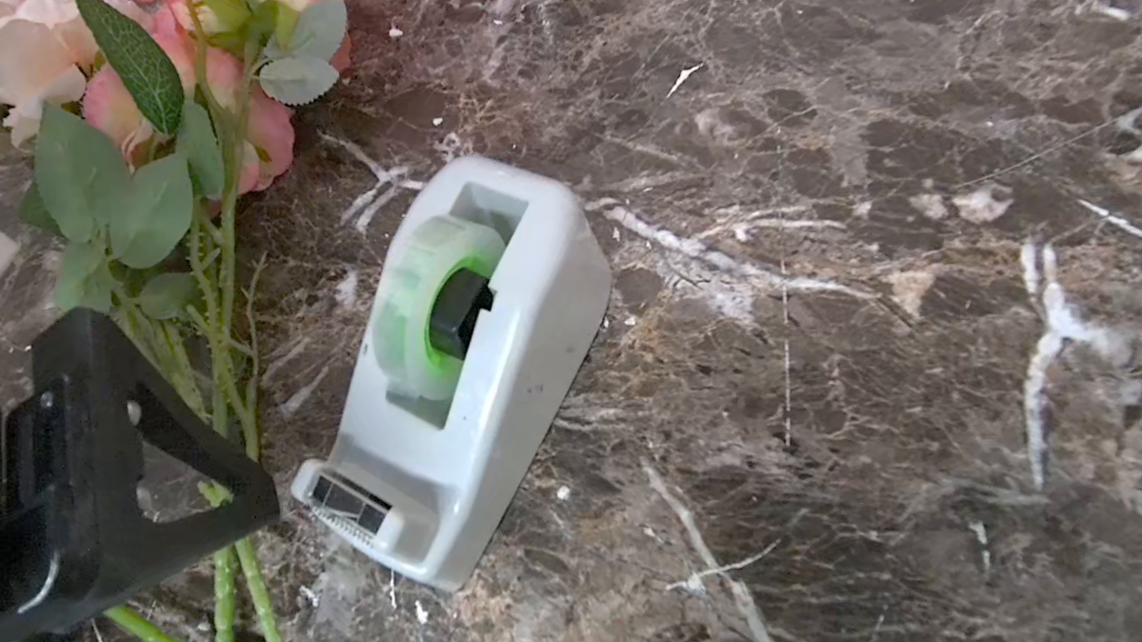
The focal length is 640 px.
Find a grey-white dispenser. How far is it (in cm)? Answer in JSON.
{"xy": [469, 365], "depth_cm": 18.2}
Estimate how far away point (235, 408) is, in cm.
23.8
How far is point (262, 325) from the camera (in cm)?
25.6
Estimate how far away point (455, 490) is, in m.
0.184
